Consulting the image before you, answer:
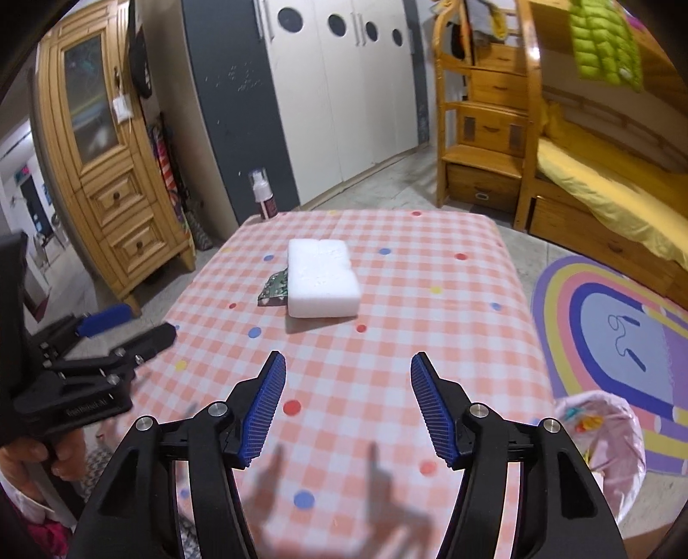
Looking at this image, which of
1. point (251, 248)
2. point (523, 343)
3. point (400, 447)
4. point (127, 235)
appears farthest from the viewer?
point (127, 235)

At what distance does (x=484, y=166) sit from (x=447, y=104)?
0.370m

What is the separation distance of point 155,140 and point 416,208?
147.0cm

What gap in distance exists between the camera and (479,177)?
1.145m

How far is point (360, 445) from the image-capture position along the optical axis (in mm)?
170

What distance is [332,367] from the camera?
0.225m

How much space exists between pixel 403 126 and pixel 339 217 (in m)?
1.968

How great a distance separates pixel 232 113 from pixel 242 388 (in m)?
1.175

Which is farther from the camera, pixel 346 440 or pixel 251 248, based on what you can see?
pixel 251 248

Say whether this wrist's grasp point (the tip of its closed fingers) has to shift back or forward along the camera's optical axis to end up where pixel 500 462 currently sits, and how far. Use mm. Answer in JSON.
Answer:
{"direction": "back", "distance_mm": 79}

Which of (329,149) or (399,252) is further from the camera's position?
(329,149)

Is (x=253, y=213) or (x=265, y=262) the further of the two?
(x=253, y=213)

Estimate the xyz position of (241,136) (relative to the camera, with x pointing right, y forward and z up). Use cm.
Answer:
(-45.4, 93.3, 66.8)

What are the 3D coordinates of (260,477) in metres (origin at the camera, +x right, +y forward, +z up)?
(-0.065, 0.155, -0.139)

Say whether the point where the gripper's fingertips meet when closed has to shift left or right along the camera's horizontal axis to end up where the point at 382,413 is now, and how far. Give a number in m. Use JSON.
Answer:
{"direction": "right", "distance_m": 0.026}

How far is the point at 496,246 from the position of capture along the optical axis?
33.6 centimetres

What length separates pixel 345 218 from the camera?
42.7 centimetres

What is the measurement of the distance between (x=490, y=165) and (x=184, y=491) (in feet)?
4.780

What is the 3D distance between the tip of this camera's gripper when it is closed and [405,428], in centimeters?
9.0

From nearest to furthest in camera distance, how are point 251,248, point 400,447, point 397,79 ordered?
point 400,447 < point 251,248 < point 397,79

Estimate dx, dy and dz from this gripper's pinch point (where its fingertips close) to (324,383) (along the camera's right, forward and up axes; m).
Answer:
(-0.020, 0.084, -0.040)

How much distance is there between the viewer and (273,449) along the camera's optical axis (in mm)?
173

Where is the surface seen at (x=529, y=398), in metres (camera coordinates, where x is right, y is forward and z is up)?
(0.153, 0.172, -0.089)

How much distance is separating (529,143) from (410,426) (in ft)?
3.976

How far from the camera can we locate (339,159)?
148.2 cm

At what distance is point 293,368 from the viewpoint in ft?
0.749

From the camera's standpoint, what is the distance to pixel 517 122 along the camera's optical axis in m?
0.990
